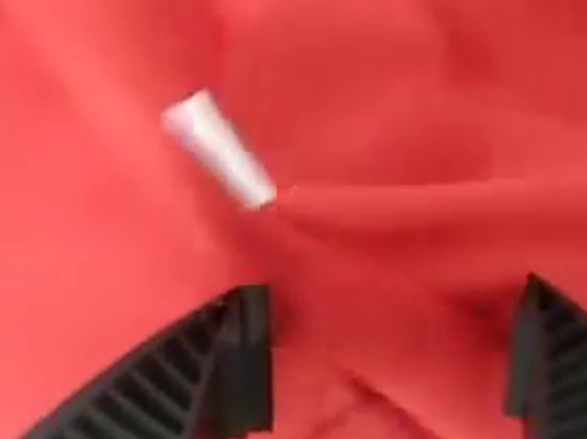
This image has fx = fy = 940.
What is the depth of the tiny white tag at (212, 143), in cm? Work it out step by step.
Real span ~ 1.7 cm
Opposite edges: (181, 101), (258, 207)
Span in pixels = sqrt((258 - 181)**2 + (207 - 101)**2) = 131 px
Depth = focal length * real span / span in pixels = 940 * 1.7 / 131 = 12.2 cm
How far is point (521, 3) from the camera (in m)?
0.145
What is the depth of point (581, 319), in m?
0.115
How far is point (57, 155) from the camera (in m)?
0.127
